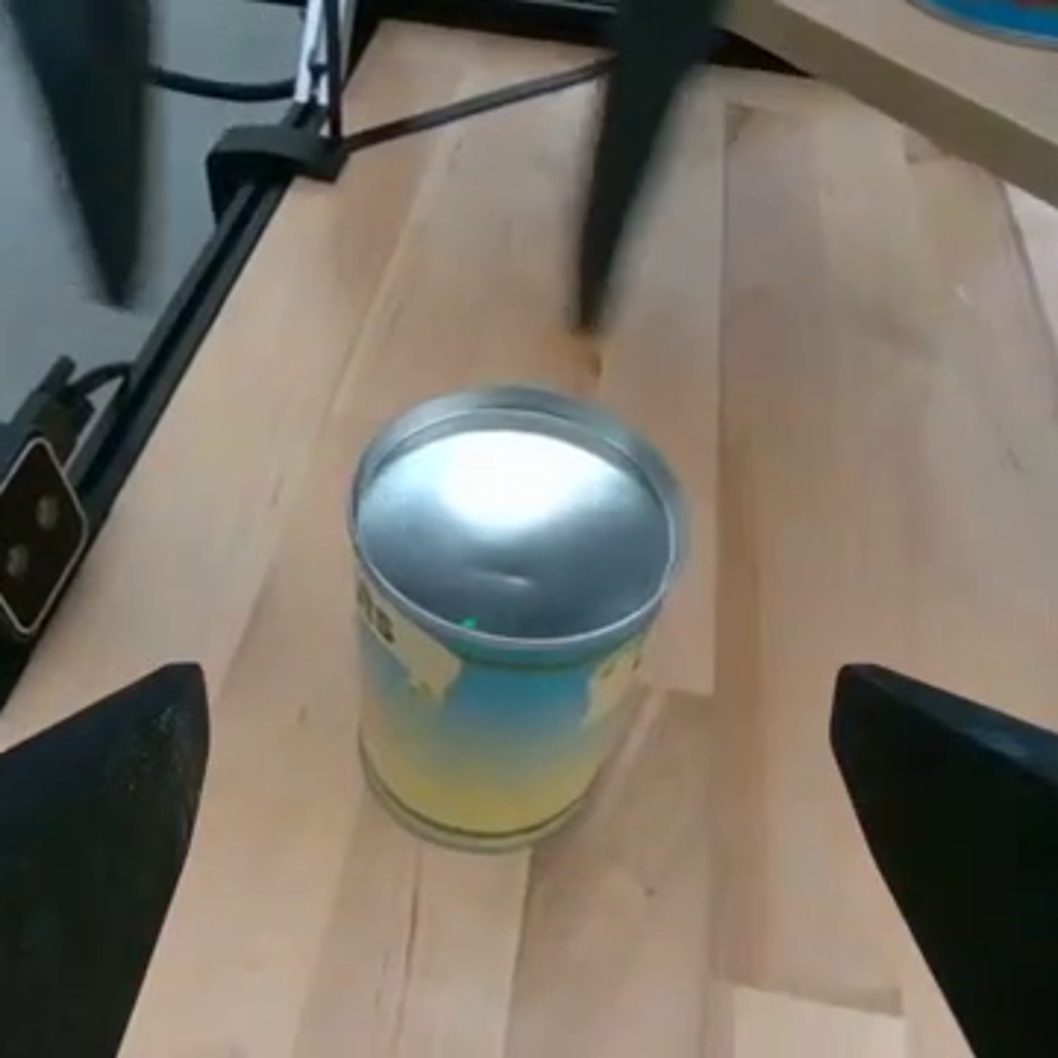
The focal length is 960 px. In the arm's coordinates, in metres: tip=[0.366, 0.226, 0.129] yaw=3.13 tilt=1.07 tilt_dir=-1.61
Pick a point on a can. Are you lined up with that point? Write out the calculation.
Can: at (515, 509)
Where the gripper would land if it went straight down: (463, 1025)
Error right in the image ≈ 0.005 m
Error up in the image ≈ 0.071 m
Image right, in the arm's axes = (cos(yaw), sin(yaw)) = (cos(3.13), sin(3.13)) = (-1.000, 0.012)
Image up, in the arm's axes = (-sin(yaw), cos(yaw)) = (-0.012, -1.000)
Move = error right × image right + error up × image up = 0.005 × (-1.000, 0.012) + 0.071 × (-0.012, -1.000) = (-0.006, -0.071) m
Goal = tip + move = (0.366, 0.226) + (-0.006, -0.071) = (0.360, 0.155) m
Length of the move = √((-0.006)² + (-0.071)²) = 0.071 m
Lined up (within 0.02 m)? 0.071 ≥ 0.02, so no
